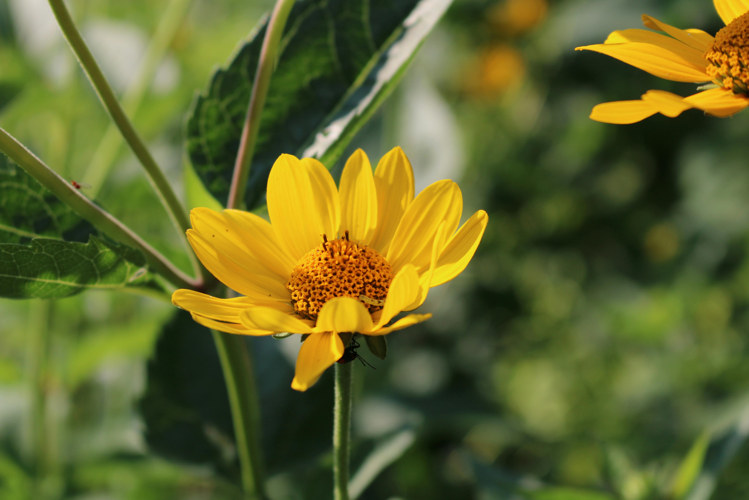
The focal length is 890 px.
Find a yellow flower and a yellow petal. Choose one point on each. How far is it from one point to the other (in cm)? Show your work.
Yellow flower: at (331, 255), depth ≈ 16.9 cm
Yellow petal: at (656, 60), depth ≈ 15.8 cm
Difference across the image ≈ 6.8 cm
Depth difference = 16.9 − 15.8 = 1.1 cm
Straight-line distance = √(difference across the image² + depth difference²) = √(6.8² + 1.1²) = 6.9 cm
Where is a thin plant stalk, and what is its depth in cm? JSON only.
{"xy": [37, 382], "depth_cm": 24.1}
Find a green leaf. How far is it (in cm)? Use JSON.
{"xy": [207, 411], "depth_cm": 21.3}
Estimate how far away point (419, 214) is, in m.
0.16
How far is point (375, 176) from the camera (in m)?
0.17
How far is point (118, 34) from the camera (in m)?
0.33
